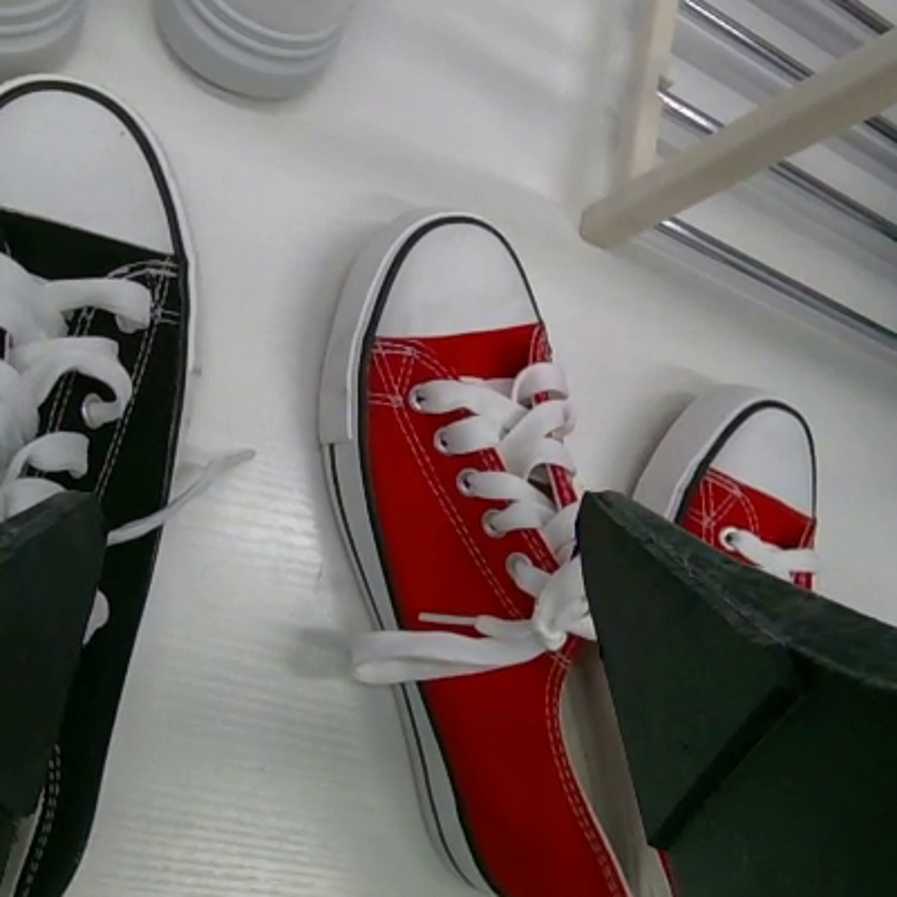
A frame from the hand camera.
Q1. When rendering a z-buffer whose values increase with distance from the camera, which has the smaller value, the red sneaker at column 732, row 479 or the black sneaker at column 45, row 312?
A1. The black sneaker.

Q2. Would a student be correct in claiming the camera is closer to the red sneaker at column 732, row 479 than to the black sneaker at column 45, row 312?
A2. No.

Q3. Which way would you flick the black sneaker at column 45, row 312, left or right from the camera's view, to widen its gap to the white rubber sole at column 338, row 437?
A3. Left.

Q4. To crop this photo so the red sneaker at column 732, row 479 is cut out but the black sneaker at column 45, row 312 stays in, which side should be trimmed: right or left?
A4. Right.

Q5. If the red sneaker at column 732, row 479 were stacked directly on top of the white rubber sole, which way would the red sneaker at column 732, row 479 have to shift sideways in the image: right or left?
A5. Left.

